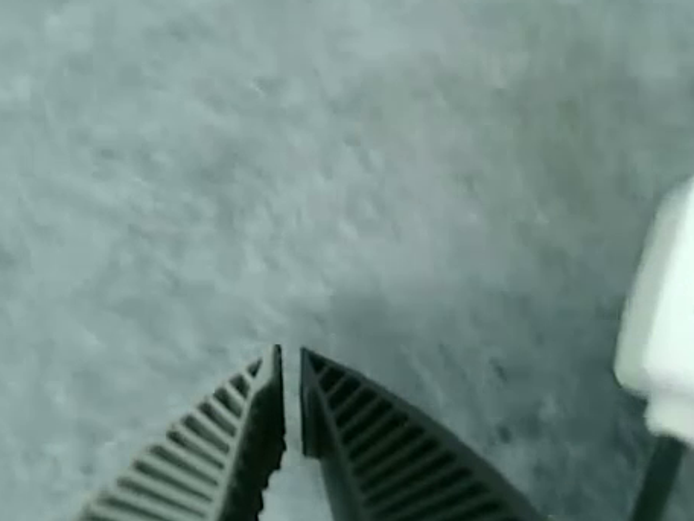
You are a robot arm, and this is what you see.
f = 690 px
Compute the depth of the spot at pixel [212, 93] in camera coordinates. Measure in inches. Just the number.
6.8
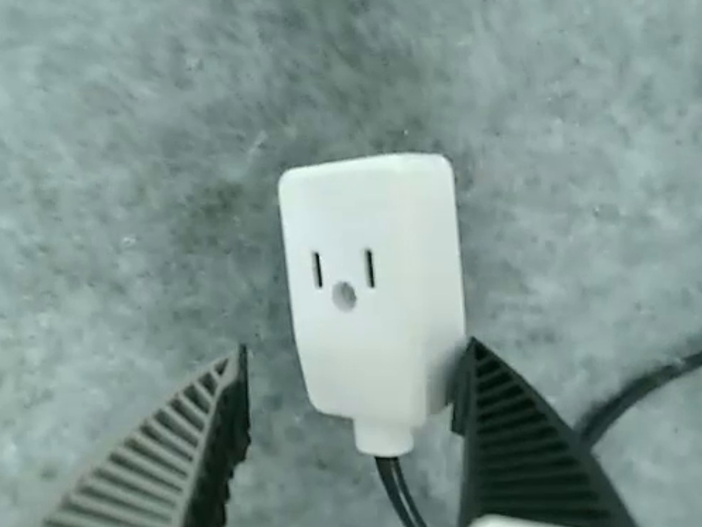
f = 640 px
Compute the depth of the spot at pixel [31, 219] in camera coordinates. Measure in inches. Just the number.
4.9
